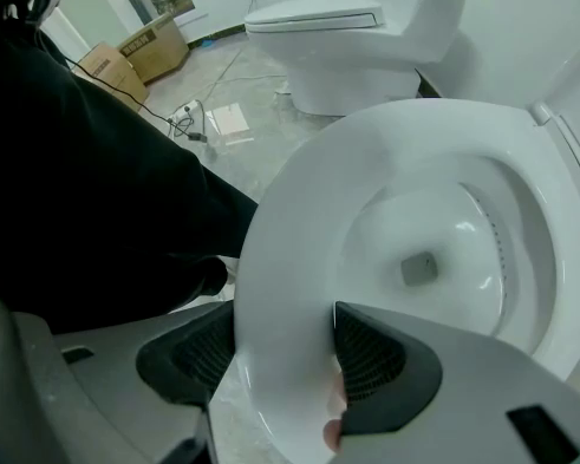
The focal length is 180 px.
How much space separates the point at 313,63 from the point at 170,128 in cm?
82.2

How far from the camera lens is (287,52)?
40.4 centimetres

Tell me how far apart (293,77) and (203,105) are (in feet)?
1.93

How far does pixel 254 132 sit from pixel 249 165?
0.603ft

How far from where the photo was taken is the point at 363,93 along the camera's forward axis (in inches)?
22.05

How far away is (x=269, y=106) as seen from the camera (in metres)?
0.75

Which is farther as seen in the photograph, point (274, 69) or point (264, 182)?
point (274, 69)

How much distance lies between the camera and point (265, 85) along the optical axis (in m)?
0.80

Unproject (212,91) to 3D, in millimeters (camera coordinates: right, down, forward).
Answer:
(-482, -859, 851)

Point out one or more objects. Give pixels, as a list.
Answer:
- glossy white toilet seat [299, 311]
- bowl [429, 252]

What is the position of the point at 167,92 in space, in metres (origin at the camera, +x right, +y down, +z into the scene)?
(-0.938, -1.044, 0.950)

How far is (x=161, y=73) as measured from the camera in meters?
1.02

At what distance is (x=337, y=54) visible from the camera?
1.300 ft

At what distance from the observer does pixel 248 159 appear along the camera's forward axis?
0.67 metres

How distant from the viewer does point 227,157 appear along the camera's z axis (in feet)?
2.24

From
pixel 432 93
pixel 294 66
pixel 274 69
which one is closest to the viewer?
pixel 294 66

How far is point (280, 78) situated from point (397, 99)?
0.65m

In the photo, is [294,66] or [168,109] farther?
[168,109]
